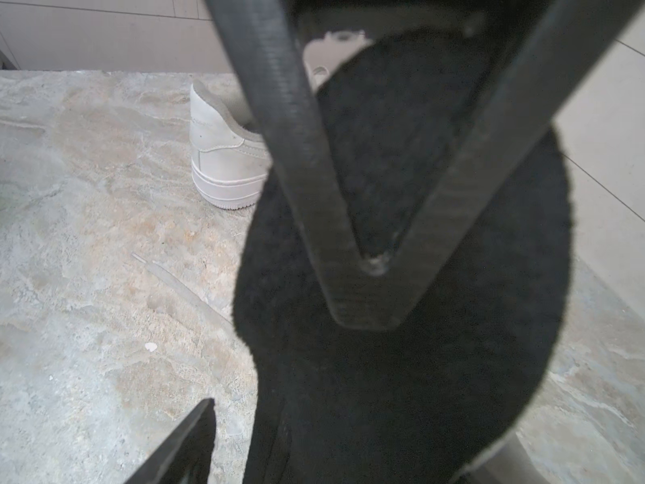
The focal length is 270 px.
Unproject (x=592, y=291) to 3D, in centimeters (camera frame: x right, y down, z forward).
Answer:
(38.7, 6.7, 40.5)

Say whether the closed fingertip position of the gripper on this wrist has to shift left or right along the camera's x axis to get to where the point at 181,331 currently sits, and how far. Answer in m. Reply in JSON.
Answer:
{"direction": "left", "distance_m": 0.122}

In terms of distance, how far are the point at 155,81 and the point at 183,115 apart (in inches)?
3.90

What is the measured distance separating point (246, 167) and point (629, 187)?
0.532 meters

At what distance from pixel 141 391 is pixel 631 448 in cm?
46.4

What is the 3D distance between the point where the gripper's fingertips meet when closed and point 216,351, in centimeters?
16.8

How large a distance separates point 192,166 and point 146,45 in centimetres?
35.0

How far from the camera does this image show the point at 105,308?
0.228 meters

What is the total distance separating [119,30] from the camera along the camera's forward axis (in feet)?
1.500

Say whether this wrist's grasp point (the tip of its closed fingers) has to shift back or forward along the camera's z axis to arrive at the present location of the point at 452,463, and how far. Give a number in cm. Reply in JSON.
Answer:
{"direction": "back", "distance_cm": 3.0}

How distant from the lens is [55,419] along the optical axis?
17.7cm

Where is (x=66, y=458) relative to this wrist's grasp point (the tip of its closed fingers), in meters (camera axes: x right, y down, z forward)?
(-0.169, 0.080, 0.075)

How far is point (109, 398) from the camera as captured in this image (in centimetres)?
19.2

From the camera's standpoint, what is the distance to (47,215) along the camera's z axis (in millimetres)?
265

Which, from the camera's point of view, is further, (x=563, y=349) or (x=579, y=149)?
(x=579, y=149)

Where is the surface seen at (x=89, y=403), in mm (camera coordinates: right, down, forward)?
(-173, 111, 188)

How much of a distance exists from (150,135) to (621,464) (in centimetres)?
63.1

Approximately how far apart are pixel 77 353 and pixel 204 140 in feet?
0.659

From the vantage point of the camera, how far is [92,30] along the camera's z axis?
0.444 meters

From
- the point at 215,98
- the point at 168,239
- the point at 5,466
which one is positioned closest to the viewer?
the point at 5,466

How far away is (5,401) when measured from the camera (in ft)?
0.577

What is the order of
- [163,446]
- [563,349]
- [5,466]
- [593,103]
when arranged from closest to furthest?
[163,446]
[5,466]
[563,349]
[593,103]

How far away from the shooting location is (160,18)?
1.557 ft

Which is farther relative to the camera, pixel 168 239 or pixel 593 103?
pixel 593 103

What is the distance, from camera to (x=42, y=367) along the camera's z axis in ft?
0.632

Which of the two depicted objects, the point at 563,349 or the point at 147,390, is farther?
the point at 563,349

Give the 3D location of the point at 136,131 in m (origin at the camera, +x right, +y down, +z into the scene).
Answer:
(-0.255, -0.140, 0.367)
